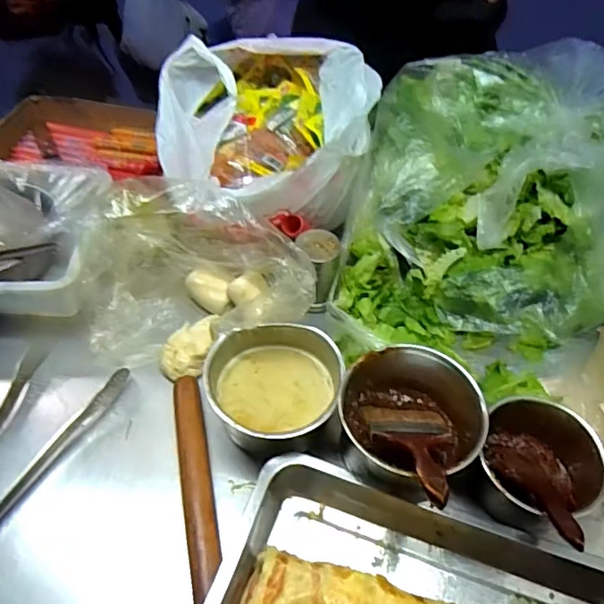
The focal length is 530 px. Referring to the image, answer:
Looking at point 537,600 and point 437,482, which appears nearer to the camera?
point 437,482

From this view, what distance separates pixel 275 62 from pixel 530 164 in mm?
455

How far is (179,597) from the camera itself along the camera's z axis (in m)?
0.517

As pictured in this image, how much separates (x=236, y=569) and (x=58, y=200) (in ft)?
1.915

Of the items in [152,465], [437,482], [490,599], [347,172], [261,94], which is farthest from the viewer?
[261,94]

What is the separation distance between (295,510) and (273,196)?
15.25 inches

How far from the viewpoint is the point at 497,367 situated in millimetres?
686

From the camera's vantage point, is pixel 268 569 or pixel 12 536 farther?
pixel 12 536

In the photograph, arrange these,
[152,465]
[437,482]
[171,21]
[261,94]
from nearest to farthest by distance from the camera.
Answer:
[437,482]
[152,465]
[261,94]
[171,21]

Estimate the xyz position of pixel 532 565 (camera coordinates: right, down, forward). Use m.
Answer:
(0.238, 0.272, 0.546)

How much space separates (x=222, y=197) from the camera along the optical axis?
67.5 centimetres

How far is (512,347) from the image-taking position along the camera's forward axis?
729 mm

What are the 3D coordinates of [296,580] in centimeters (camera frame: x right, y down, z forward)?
(-0.5, 25.7, 48.8)

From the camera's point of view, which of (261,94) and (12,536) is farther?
(261,94)

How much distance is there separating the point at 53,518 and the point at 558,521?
49.9 centimetres

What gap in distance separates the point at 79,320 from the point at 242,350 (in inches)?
9.85

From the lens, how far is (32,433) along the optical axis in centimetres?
63.2

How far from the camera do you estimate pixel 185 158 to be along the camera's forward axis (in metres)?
0.755

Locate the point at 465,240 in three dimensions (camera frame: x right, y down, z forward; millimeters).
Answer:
(231, -86, 744)

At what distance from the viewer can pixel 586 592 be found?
524mm

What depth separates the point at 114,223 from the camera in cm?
69.5

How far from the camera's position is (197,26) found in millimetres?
2043

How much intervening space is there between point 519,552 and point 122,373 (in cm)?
49.7
